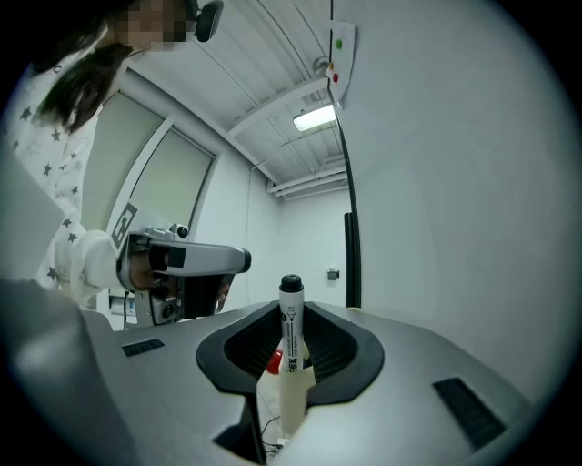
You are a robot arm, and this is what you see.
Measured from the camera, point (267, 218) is 2.66 m away.
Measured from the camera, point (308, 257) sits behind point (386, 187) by 2.39 m.
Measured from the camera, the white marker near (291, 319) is 0.09 m away.
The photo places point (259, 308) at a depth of 0.09 m.
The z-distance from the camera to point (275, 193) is 2.77 m.
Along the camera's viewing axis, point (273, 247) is 2.73 m out.
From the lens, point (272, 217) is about 2.79 m away.
